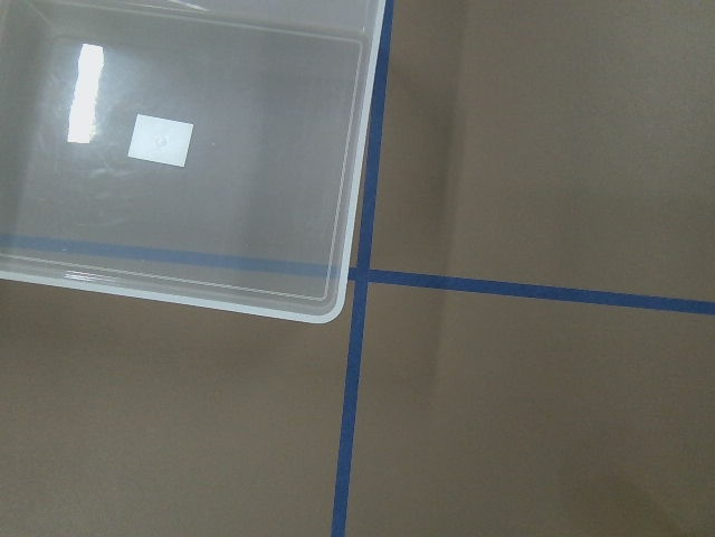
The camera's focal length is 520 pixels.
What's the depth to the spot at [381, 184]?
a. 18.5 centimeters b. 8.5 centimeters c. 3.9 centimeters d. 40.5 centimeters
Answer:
d
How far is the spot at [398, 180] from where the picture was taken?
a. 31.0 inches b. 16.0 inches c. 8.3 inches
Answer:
b
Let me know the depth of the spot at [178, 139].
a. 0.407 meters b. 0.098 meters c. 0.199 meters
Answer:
a
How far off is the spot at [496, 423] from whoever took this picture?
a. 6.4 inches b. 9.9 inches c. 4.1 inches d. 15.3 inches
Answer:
d
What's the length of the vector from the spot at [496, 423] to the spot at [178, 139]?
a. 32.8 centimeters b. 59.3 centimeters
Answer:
a
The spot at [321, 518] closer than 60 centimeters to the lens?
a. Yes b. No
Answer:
a
